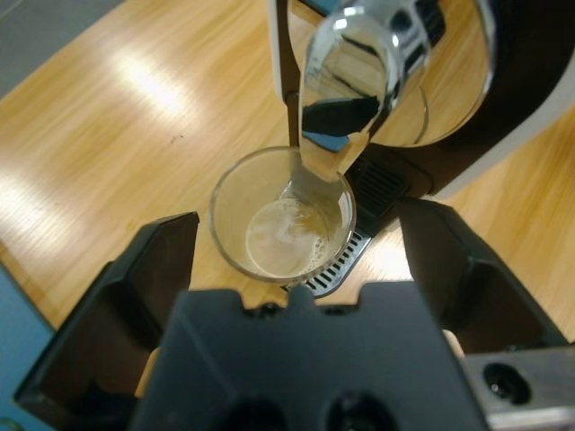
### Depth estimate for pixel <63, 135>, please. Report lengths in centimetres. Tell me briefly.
The camera's distance to pixel <63, 135> comes out to 26.5 centimetres.

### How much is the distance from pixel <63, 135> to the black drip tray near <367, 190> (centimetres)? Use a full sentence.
The distance separating pixel <63, 135> and the black drip tray near <367, 190> is roughly 30.6 centimetres.

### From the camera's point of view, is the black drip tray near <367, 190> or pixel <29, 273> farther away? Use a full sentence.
Of pixel <29, 273> and the black drip tray near <367, 190>, the one farther from the camera is pixel <29, 273>.

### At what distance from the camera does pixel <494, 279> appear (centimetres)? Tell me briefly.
Measured from the camera, pixel <494, 279> is 7.0 centimetres away.

